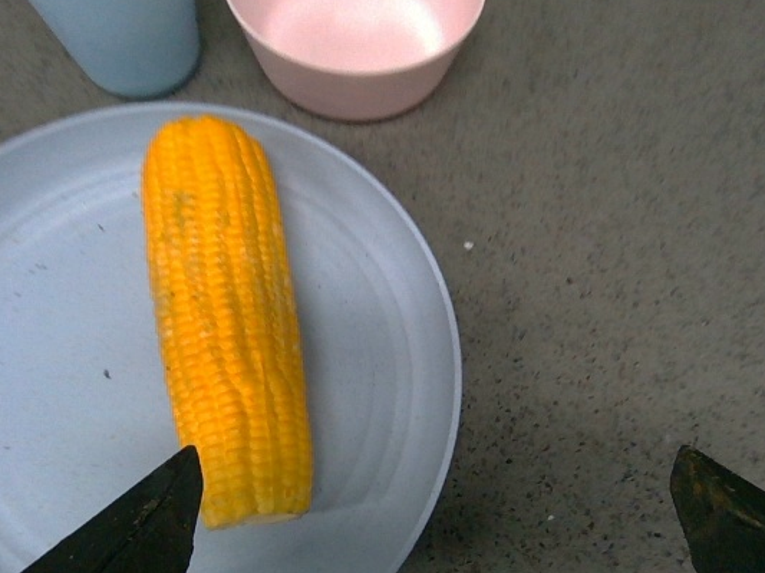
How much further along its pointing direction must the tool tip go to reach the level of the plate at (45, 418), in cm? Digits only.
9.6
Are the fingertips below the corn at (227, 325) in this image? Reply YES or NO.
YES
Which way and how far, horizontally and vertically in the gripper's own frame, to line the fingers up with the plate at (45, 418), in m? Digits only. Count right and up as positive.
[-0.136, -0.068]
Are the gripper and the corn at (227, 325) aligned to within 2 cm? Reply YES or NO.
NO
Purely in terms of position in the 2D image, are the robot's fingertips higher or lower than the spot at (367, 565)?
higher
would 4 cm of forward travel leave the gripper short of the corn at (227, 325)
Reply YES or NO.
YES
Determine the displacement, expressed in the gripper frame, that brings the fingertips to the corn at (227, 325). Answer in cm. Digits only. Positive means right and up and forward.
[-5.8, -2.2, 8.7]
